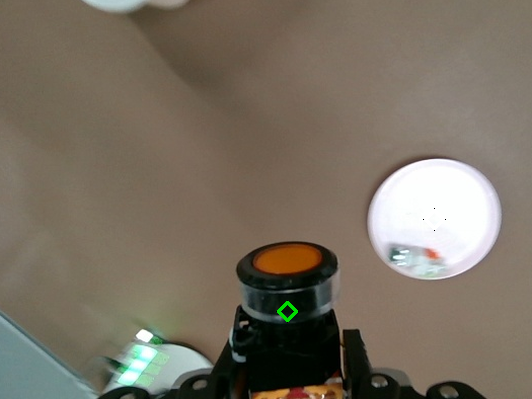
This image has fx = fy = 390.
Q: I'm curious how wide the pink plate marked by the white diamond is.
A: Roughly 19.2 cm
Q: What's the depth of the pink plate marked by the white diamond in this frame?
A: Roughly 58.3 cm
